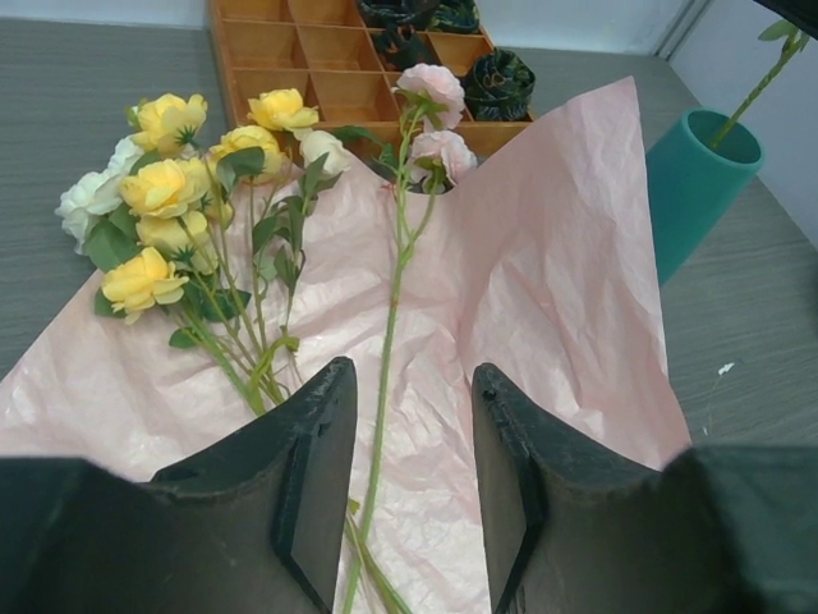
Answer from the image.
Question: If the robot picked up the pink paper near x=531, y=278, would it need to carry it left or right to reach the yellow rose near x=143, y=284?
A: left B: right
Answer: A: left

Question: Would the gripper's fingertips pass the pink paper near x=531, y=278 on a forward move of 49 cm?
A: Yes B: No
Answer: A: Yes

